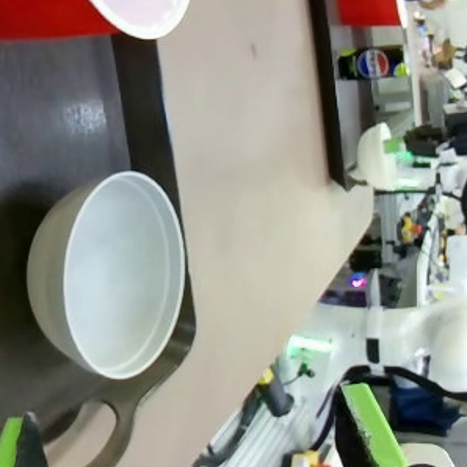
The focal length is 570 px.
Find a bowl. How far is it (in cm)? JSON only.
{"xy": [105, 265], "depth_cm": 35.2}
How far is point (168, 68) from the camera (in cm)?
45.1
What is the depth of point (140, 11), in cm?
23.7
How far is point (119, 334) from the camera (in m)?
0.34
